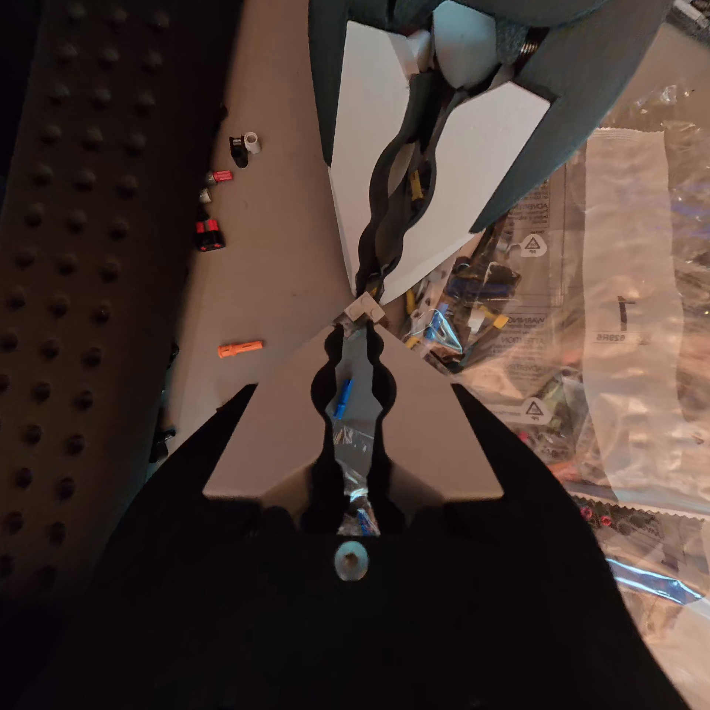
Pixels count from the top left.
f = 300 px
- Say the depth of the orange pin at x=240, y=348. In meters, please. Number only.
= 0.170
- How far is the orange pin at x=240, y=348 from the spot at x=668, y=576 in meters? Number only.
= 0.242
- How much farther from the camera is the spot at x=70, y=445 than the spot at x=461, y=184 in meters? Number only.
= 0.044
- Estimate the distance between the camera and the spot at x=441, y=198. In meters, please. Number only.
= 0.109
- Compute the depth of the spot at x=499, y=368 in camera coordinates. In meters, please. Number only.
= 0.159
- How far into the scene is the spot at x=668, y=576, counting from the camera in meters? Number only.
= 0.141
